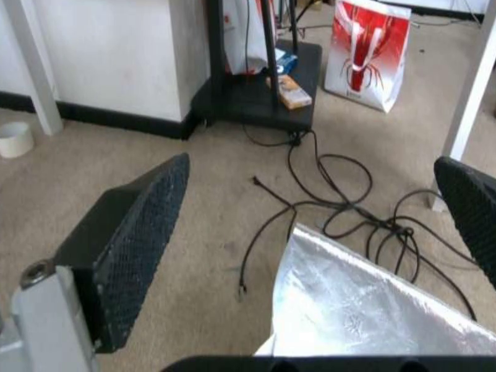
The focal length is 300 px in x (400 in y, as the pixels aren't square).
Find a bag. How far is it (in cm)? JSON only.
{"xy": [370, 29], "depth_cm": 116.5}
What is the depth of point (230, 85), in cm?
113.2
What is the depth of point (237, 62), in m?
1.110
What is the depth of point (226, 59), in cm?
110.1
